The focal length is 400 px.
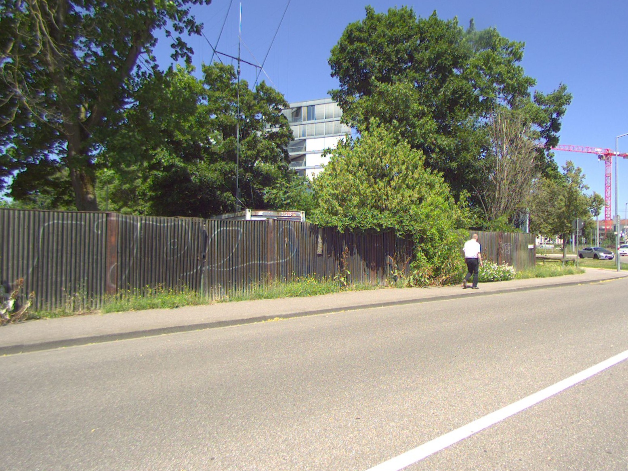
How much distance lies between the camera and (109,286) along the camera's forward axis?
8776 mm

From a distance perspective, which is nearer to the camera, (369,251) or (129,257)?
(129,257)

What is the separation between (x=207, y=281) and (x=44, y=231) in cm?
357

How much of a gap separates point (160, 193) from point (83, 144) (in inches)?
606

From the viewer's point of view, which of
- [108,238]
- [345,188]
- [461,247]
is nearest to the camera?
[108,238]

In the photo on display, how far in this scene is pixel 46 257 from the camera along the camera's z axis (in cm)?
810

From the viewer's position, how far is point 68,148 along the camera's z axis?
16.1m

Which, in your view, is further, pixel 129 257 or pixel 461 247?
pixel 461 247

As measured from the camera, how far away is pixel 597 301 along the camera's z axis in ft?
34.1

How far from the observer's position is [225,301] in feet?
31.0

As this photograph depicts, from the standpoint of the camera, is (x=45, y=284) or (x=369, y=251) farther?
(x=369, y=251)

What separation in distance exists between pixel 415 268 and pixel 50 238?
10.3 metres

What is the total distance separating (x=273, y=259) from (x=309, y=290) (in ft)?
4.30

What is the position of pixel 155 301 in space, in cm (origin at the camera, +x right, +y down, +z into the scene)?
(-356, 142, 897)

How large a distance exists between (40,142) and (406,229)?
50.0 feet

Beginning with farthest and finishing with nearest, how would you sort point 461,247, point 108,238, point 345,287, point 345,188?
point 345,188
point 461,247
point 345,287
point 108,238

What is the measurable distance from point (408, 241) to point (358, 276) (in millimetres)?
2753

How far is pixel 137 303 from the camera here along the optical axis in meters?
8.76

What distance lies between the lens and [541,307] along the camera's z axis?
9.41m

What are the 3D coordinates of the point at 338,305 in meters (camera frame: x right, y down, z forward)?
(0.58, 1.57, 9.36)

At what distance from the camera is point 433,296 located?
37.1ft

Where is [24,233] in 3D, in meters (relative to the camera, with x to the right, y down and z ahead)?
(-5.69, -0.04, 7.91)

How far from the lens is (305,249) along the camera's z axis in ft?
38.8
